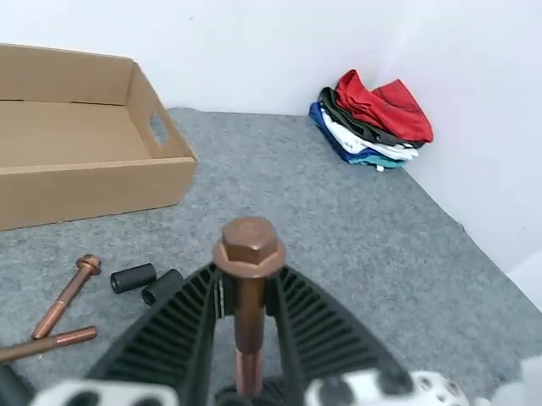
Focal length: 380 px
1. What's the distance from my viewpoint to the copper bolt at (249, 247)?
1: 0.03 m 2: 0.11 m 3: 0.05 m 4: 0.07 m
2
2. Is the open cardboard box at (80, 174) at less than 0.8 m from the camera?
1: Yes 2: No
1
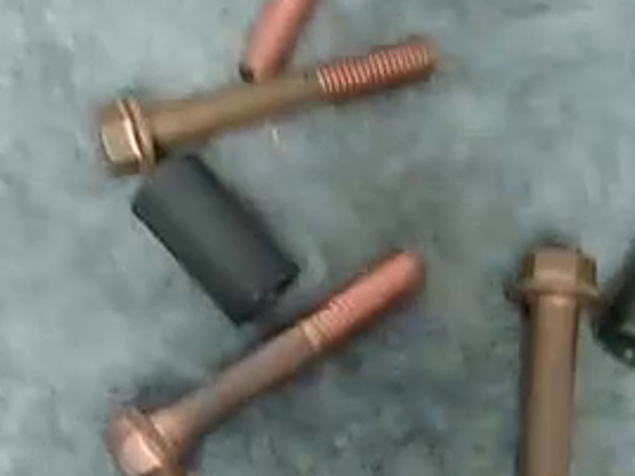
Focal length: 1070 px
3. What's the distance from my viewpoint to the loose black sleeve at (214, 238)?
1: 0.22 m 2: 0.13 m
1
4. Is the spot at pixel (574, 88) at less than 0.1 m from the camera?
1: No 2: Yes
1
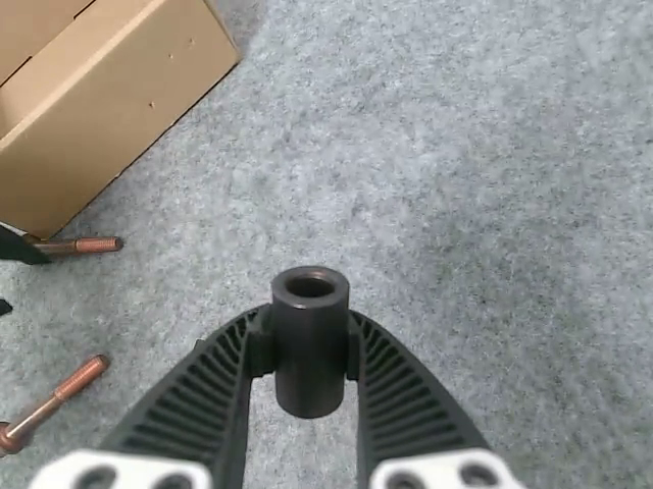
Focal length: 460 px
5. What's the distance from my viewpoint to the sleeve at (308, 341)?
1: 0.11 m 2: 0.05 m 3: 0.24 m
1
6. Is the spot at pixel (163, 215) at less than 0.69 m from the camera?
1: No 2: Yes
2
